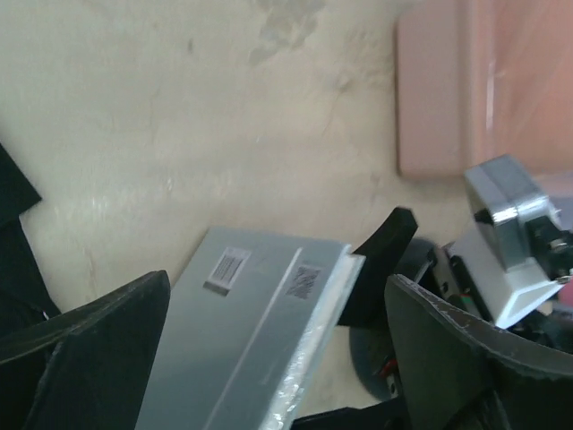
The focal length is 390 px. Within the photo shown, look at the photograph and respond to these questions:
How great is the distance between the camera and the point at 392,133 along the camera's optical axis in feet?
1.444

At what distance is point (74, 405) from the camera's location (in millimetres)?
85

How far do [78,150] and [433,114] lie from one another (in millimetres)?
321

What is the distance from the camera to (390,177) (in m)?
0.440

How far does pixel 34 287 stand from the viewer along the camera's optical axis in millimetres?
232

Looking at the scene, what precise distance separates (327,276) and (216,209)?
0.147 metres

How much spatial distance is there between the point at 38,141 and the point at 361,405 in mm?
392

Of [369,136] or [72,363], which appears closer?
[72,363]

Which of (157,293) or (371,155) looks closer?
(157,293)

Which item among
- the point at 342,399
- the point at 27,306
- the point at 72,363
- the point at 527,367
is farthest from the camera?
the point at 342,399

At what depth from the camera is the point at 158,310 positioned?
0.448 feet

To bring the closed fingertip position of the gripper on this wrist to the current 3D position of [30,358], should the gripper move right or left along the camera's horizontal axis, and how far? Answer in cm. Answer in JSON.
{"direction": "left", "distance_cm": 4.3}

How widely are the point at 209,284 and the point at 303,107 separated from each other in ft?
0.645

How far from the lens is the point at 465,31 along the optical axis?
13.79 inches

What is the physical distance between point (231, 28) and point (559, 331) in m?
0.325

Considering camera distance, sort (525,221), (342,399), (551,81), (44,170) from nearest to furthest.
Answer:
(525,221)
(44,170)
(551,81)
(342,399)

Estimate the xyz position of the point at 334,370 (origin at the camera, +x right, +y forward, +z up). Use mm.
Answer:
(50, 399, -161)

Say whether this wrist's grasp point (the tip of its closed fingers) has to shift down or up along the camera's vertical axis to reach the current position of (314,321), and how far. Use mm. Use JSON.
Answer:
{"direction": "down", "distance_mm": 29}

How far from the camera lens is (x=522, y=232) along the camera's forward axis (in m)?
0.165

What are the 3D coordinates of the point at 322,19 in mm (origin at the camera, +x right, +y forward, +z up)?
(36, 384, 195)

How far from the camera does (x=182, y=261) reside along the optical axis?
0.308 metres

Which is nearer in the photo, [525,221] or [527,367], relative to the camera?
[527,367]

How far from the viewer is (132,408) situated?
0.115m

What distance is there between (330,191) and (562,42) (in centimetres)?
22.6

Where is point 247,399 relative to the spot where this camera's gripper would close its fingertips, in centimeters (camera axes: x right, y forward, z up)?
(-1.5, 4.1, -6.5)

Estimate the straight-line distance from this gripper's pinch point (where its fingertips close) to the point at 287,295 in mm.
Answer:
71

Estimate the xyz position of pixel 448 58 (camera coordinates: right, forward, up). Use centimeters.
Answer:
(15.7, 36.8, 15.1)
